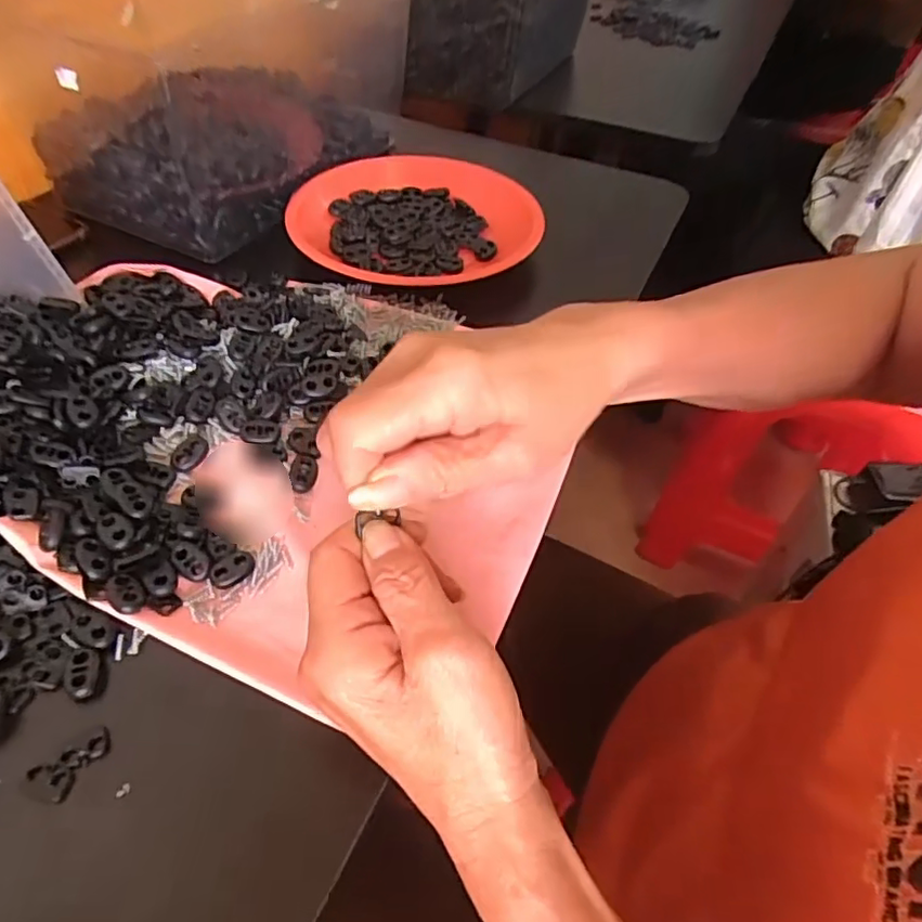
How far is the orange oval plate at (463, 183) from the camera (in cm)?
50.4
